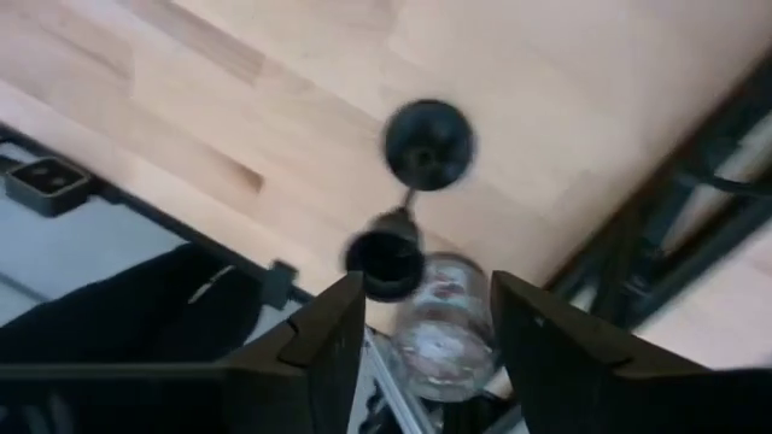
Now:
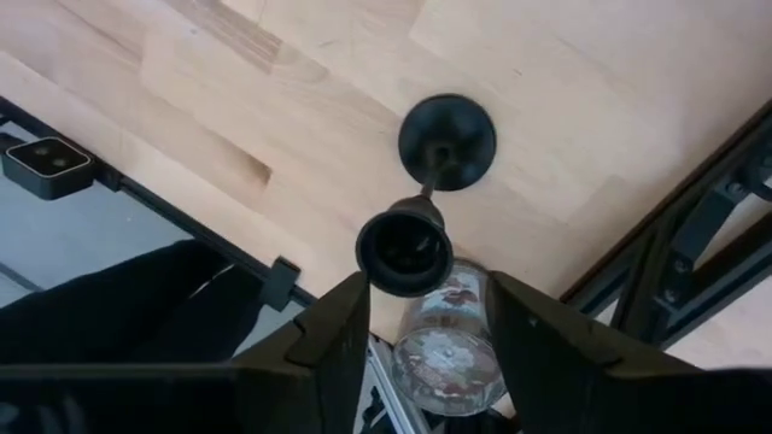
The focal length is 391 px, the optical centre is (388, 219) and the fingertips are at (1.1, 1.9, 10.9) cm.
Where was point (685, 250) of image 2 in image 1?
[653, 238]
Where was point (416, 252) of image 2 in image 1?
[398, 259]
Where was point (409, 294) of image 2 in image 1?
[392, 299]
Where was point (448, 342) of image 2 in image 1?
[439, 334]
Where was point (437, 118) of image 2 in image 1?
[417, 126]
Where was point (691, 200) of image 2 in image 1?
[657, 192]
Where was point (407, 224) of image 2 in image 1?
[385, 238]
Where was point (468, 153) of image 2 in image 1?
[448, 154]
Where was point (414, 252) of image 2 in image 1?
[396, 260]
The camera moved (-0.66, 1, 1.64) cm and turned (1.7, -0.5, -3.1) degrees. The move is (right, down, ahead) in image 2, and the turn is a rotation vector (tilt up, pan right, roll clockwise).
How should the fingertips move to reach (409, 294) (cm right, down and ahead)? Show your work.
In image 1: (392, 299)
Lens distortion: small
With the camera's turn undone = (392, 299) rotated by (-1.7, 0.5, 3.1) degrees = (391, 311)
Parallax in x = 391 - 409 = -18 px
Pixels from centre = 391 - 388 = 3 px
Depth = (focal length * move right - pixels from centre * move ahead) / parallax = (391 * (-0.66) - 3 * 1.64) / (-18) = (-258.06 - 4.92) / (-18) = -262.98 / (-18) = 14.6 cm
Right of the camera = (x - centre x) * depth / focal length = (409 - 388) * 14.6 / 391 = 0.8 cm
Down from the camera = (y - centre y) * depth / focal length = (294 - 219) * 14.6 / 391 = 2.8 cm
From the fingertips = (right, down, depth) - fingertips = (0.8, 2.8, 14.6) - (1.1, 1.9, 10.9) = (-0.3, 0.9, 3.7) cm
Between the fingers? no
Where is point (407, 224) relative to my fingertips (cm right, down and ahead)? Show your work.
In image 1: (385, 238)
Lens distortion: small
With the camera's turn undone = (385, 238) rotated by (-1.7, 0.5, 3.1) degrees = (387, 250)
Parallax in y = 250 - 224 = 26 px
Pixels from centre = 250 - 219 = 31 px
Depth = (focal length * move down - pixels from centre * move ahead) / parallax = (391 * 1 - 31 * 1.64) / 26 = (391 - 50.84) / 26 = 340.16 / 26 = 13.1 cm
Right of the camera = (x - centre x) * depth / focal length = (407 - 388) * 13.1 / 391 = 0.6 cm
Down from the camera = (y - centre y) * depth / focal length = (224 - 219) * 13.1 / 391 = 0.2 cm
From the fingertips = (right, down, depth) - fingertips = (0.6, 0.2, 13.1) - (1.1, 1.9, 10.9) = (-0.5, -1.7, 2.2) cm
Between the fingers? no
